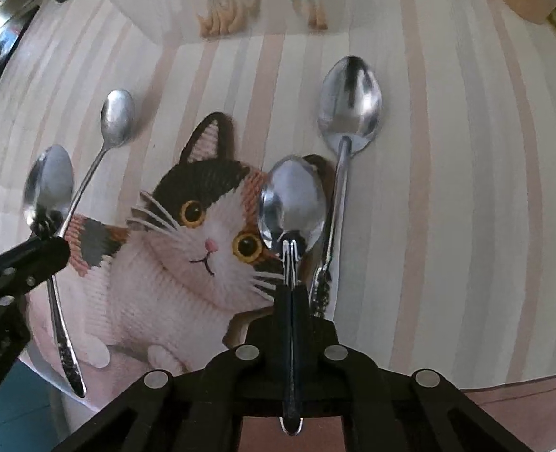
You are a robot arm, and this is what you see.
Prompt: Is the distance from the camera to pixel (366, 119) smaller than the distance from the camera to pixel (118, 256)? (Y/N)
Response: Y

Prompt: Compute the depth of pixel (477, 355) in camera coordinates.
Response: Approximately 13.3 cm

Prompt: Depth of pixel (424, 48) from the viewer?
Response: Approximately 15.4 cm

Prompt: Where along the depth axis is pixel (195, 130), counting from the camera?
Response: Approximately 17.0 cm

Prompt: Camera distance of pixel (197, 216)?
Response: Approximately 16.3 cm

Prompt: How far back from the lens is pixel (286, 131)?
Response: Approximately 16.1 cm

